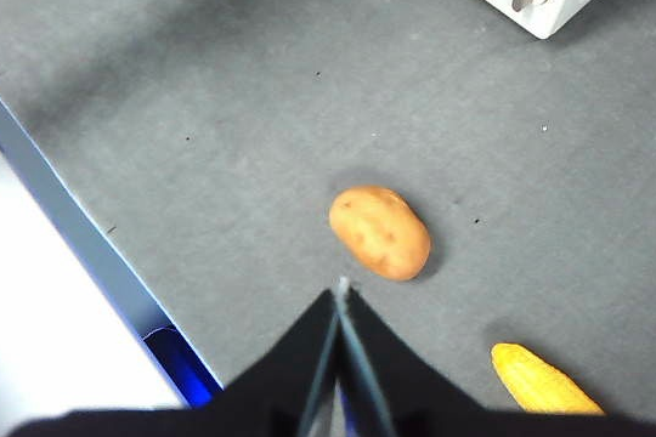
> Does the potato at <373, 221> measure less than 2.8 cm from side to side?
No.
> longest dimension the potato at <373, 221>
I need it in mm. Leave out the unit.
89
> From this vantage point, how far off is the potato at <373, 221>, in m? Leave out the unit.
0.436
